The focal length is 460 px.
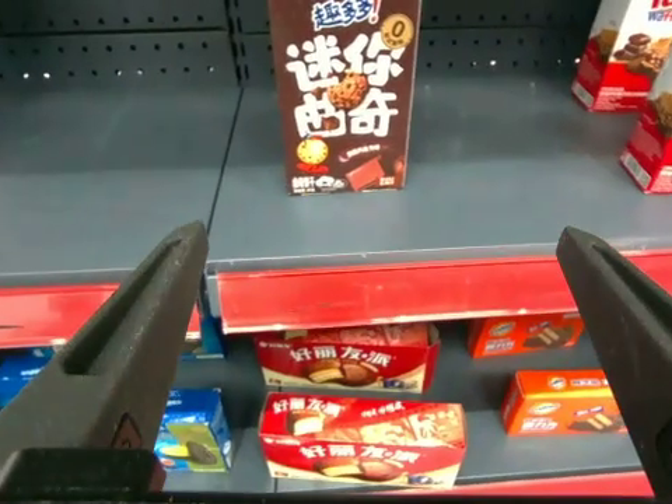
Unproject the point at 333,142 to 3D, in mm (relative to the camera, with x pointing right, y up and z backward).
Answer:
(-1, 68, -285)

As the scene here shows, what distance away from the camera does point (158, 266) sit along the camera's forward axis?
106 millimetres

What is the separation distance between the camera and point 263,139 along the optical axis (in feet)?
1.250

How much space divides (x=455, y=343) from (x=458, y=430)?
178 mm

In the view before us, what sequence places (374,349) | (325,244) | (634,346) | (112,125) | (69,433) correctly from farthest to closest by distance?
(374,349) → (112,125) → (325,244) → (634,346) → (69,433)

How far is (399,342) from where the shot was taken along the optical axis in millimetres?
534

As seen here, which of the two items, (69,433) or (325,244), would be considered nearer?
(69,433)

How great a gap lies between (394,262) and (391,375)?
1.140 feet

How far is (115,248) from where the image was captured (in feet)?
0.945

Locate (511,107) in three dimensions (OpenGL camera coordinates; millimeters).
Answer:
(152, 125, -389)

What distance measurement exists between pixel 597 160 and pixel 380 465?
0.359 m

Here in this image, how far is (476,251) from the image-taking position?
251mm

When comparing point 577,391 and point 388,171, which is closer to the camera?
point 388,171

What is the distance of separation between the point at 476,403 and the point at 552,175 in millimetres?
355

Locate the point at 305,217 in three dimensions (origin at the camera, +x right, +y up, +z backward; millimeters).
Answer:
(-18, 21, -289)

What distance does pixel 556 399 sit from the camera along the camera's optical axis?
0.483m

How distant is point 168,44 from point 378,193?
28.9cm

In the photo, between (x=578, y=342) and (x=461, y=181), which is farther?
(x=578, y=342)

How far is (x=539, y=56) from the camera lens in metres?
0.433

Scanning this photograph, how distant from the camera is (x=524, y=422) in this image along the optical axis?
51.6 centimetres

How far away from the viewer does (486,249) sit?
0.825 feet

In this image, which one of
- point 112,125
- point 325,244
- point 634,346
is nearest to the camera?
point 634,346

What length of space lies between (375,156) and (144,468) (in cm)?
25.1
